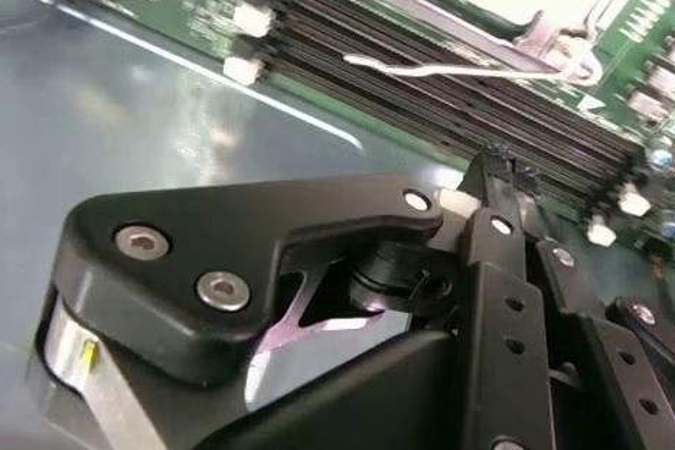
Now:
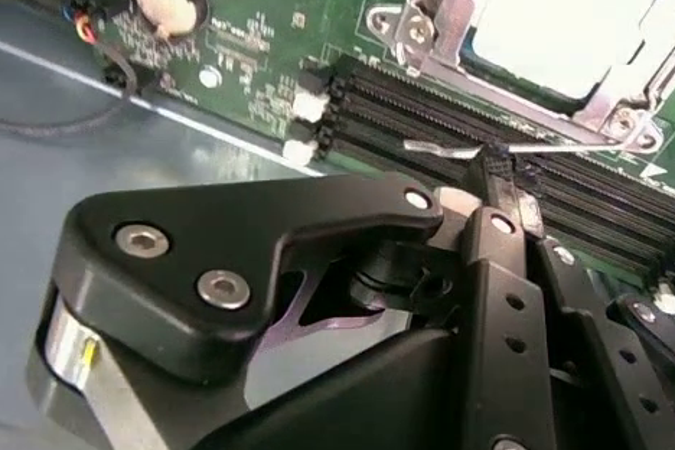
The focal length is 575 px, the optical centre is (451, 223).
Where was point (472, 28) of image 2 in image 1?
out of view
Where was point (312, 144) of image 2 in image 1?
[256, 64]
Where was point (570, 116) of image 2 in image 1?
[512, 42]
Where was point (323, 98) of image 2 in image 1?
[267, 14]
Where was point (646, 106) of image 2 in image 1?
[586, 35]
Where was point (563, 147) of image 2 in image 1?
[503, 74]
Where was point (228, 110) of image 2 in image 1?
[167, 25]
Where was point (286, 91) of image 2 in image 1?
[227, 7]
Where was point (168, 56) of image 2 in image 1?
out of view
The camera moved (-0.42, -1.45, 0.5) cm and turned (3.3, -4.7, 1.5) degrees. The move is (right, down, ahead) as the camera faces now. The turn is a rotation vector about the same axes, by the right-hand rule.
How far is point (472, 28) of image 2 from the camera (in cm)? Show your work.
Match in image 1: out of view, so can't triangulate
Depth by eye ~ 16.7 cm
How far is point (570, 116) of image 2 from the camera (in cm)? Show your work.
Match in image 1: (512, 42)
Lens distortion: small
With the camera's turn undone = (512, 42) rotated by (-3.3, 4.7, -1.5) degrees = (554, 74)
Shift in y = 74 - 116 = -42 px
Pixels from centre = 74 - 223 = -149 px
Depth = (focal length * move down - pixels from centre * move ahead) / shift = (575 * (-1.45) - (-149) * 0.5) / (-42) = (-833.75 - (-74.5)) / (-42) = -759.25 / (-42) = 18.1 cm
